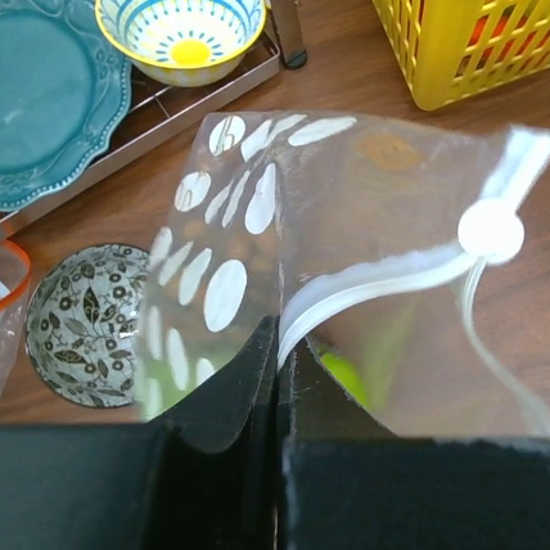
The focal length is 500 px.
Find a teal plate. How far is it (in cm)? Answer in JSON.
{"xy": [3, 68], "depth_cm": 40.0}
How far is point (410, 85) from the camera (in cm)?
39.8
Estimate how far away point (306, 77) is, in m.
0.43
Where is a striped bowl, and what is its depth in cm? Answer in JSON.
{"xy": [183, 17], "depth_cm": 40.5}
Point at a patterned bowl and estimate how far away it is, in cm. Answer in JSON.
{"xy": [86, 319], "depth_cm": 38.8}
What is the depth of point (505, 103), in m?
0.41
